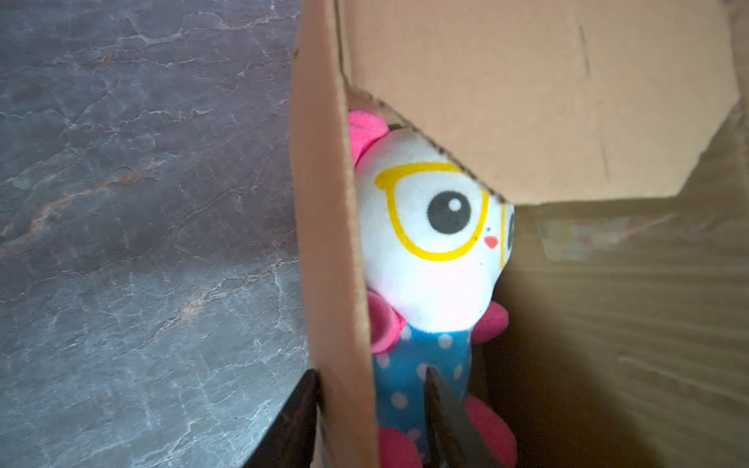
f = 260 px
(1) gripper axis vs the box @ x=578, y=101: inside 0.05m? (yes/no)
Solution: No.
(2) Compute the up-down displacement of the soft plush toy @ x=435, y=228 from the gripper's pointing axis in the gripper frame. Answer in metres. Digits only. Positive means up.
Solution: +0.035
(3) I'm aiming for the soft plush toy @ x=435, y=228: left or right from here?
Solution: right
(4) How far is the soft plush toy @ x=435, y=228 in front of your fingers, counting only the direction they point? Answer in metres. Digits only.
Solution: 0.047
(5) What forward advance puts the fingertips level with the box @ x=578, y=101? Answer in metres. Digits only.
Solution: 0.008
